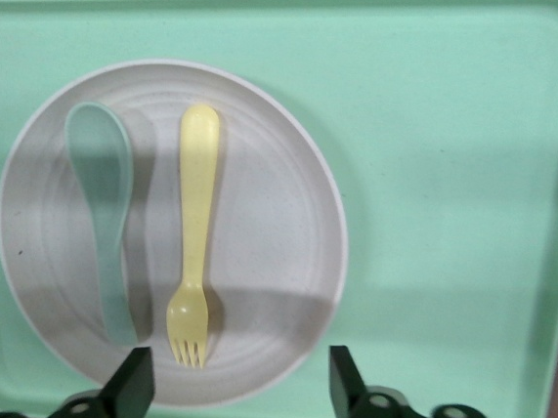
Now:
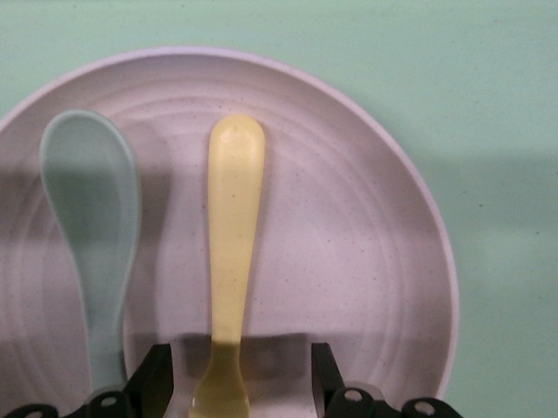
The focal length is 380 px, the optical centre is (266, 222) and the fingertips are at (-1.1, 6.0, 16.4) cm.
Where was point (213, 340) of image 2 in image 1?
[184, 266]
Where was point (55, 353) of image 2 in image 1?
[76, 272]
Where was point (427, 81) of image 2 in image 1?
[342, 80]
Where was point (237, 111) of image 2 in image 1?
[200, 102]
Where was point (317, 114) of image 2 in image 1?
[254, 105]
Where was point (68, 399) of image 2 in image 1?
[85, 306]
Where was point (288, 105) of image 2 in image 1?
[235, 99]
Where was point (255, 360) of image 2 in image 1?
[214, 281]
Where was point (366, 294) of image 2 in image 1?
[294, 237]
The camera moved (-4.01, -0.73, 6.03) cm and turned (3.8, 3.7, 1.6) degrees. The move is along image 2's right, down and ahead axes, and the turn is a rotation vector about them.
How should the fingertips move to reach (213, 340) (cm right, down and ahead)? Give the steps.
In image 1: (184, 266)
Lens distortion: small
Corrected for the turn = (184, 266) rotated by (-3.8, -3.7, -1.6) degrees = (159, 295)
Disparity in x = 159 - 213 = -54 px
Pixels from centre = 159 - 266 = -107 px
Depth = (focal length * move right - pixels from centre * move ahead) / disparity = (380 * (-4.01) - (-107) * 6.03) / (-54) = (-1523.8 - (-645.21)) / (-54) = -878.59 / (-54) = 16.3 cm
Right of the camera = (x - centre x) * depth / focal length = (213 - 266) * 16.3 / 380 = -2.3 cm
Down from the camera = (y - centre y) * depth / focal length = (340 - 222) * 16.3 / 380 = 5.1 cm
From the fingertips = (right, down, depth) - fingertips = (-2.3, 5.1, 16.3) - (-1.1, 6.0, 16.4) = (-1.2, -0.9, -0.1) cm
If I closed now, would that point be between the fingertips? yes
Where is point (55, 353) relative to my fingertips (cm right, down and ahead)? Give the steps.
In image 1: (76, 272)
Lens distortion: small
Corrected for the turn = (76, 272) rotated by (-3.8, -3.7, -1.6) degrees = (44, 306)
Disparity in y = 306 - 353 = -47 px
Pixels from centre = 306 - 222 = 84 px
Depth = (focal length * move down - pixels from centre * move ahead) / disparity = (380 * (-0.73) - 84 * 6.03) / (-47) = (-277.4 - 506.52) / (-47) = -783.92 / (-47) = 16.7 cm
Right of the camera = (x - centre x) * depth / focal length = (55 - 266) * 16.7 / 380 = -9.3 cm
Down from the camera = (y - centre y) * depth / focal length = (353 - 222) * 16.7 / 380 = 5.8 cm
From the fingertips = (right, down, depth) - fingertips = (-9.3, 5.8, 16.7) - (-1.1, 6.0, 16.4) = (-8.2, -0.2, 0.3) cm
If I closed now, would that point be between the fingertips? no
